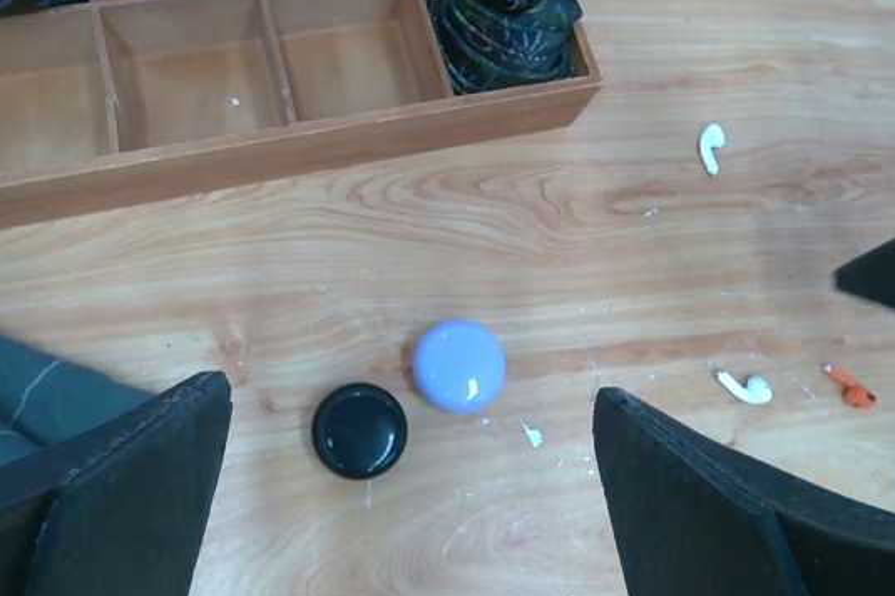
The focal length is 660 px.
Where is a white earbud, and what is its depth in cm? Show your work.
Location: (755, 392)
Endpoints: (723, 385), (771, 392)
Size in the image = √((771 - 723)² + (392 - 385)²) = 49 px
Physical size ≈ 2.9 cm
Depth = focal length × physical size / size in the image = 660 × 2.9 / 49 = 39.1 cm
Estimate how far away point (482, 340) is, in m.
0.349
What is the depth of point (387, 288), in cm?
36.6
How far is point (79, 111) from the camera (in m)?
0.357
